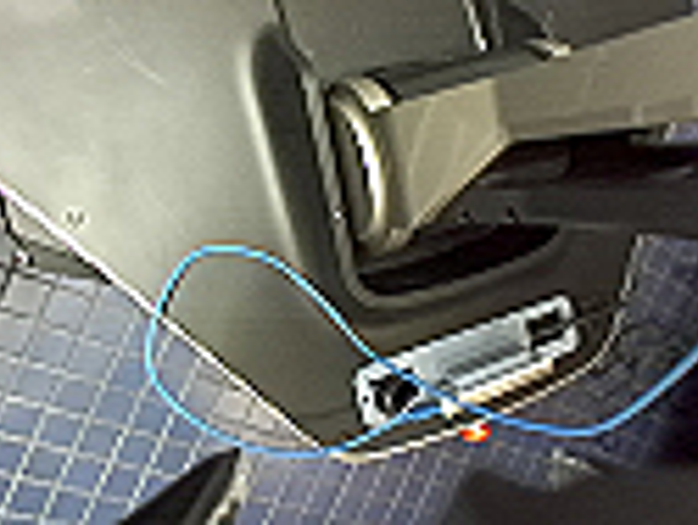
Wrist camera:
Q: Which sits closer to the camera, pixel (516, 460) or pixel (337, 97), in this frame? Return JSON.
A: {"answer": "pixel (337, 97)"}
Q: Which sits closer to the camera, pixel (298, 58) or pixel (41, 388), in this frame? Return JSON.
A: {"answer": "pixel (298, 58)"}
Q: Which sits closer to the camera, pixel (600, 298) or pixel (226, 315), in this frame? Return JSON.
A: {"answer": "pixel (226, 315)"}
Q: Distance from pixel (516, 460) to pixel (337, 97)? (Unit: inches) Return JSON.
A: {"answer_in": 33.4}
Q: Report the point-to-point distance between pixel (226, 315) and pixel (41, 388). (Unit: inches) Return JSON.
A: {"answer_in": 16.3}
Q: depth from camera for pixel (142, 282)
(Unit: inches) Return JSON.
A: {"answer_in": 13.5}
Q: Not the pixel distance, the real one: how far is pixel (298, 58) from pixel (600, 298)? (Unit: inches) Return JSON.
A: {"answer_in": 13.9}
